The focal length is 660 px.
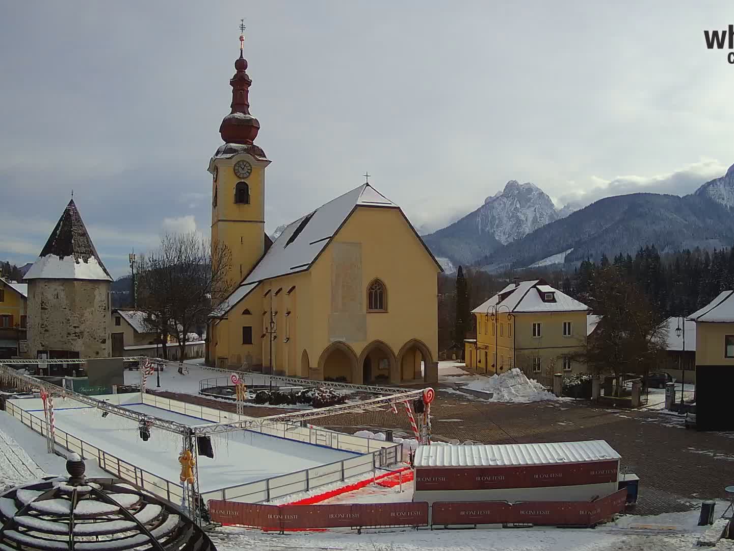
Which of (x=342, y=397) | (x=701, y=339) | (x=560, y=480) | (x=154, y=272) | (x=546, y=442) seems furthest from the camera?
(x=154, y=272)

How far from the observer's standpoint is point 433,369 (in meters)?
38.8

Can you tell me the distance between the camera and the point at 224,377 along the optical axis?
3967 centimetres

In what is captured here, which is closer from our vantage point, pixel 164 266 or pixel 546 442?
pixel 546 442

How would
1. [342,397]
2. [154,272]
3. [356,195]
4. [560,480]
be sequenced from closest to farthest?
1. [560,480]
2. [342,397]
3. [356,195]
4. [154,272]

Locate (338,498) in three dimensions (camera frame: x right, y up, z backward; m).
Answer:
(-0.65, -5.03, -15.00)

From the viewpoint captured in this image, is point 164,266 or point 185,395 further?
point 164,266

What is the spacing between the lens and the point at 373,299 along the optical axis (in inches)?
1498

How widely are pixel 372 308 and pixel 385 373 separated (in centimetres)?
406

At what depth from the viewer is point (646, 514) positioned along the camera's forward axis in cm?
1403

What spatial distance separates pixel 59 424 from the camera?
2439cm

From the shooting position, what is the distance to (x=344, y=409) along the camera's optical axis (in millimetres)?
18365

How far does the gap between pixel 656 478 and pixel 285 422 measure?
9.85 meters

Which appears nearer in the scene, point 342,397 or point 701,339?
point 701,339

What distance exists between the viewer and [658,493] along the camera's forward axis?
15.5 metres

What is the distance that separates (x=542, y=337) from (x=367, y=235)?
47.5 ft

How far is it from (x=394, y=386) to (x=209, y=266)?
19569 mm

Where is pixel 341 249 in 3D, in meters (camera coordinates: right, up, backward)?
(-1.43, 1.48, -37.35)

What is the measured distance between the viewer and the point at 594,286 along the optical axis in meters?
38.0

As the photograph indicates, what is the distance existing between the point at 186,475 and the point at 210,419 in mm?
13279

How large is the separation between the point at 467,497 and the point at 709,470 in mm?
8019

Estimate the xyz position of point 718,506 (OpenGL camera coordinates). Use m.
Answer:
(7.45, -4.90, -14.29)

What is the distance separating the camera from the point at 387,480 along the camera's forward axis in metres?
16.5
